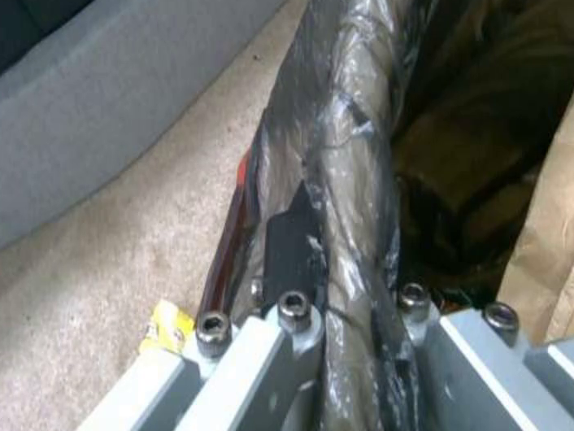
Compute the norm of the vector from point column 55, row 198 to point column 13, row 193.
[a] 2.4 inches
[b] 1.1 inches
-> [a]
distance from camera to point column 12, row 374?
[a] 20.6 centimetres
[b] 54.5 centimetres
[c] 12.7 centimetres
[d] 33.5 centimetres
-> [b]
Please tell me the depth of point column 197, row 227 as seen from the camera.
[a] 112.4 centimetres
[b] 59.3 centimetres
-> [b]
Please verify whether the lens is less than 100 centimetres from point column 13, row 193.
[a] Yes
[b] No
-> [a]
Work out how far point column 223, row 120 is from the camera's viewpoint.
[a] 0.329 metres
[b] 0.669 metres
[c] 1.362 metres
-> [b]
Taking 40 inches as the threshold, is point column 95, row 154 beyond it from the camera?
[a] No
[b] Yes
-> [a]
